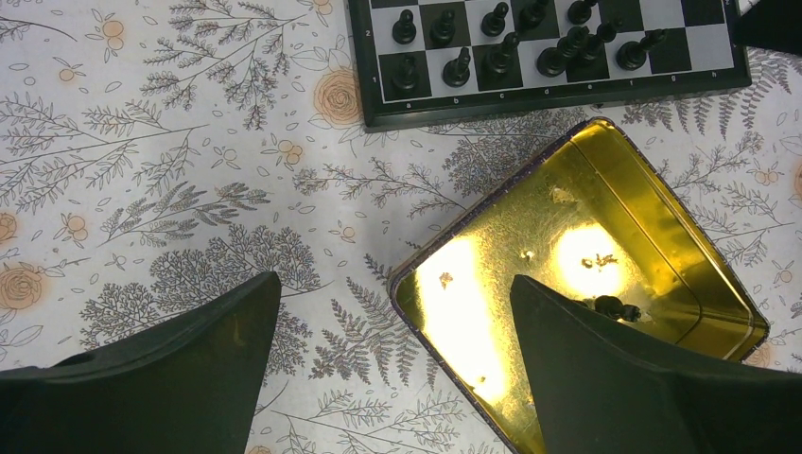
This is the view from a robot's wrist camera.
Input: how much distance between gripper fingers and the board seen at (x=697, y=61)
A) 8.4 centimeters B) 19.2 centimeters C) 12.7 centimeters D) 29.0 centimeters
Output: D) 29.0 centimeters
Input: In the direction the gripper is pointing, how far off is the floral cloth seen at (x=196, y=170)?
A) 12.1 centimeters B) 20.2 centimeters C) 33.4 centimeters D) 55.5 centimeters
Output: A) 12.1 centimeters
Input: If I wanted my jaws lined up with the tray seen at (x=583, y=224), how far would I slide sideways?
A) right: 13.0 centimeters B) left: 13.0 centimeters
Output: A) right: 13.0 centimeters
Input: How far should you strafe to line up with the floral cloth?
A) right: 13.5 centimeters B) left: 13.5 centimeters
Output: B) left: 13.5 centimeters
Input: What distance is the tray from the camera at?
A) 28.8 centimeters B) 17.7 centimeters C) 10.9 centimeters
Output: A) 28.8 centimeters
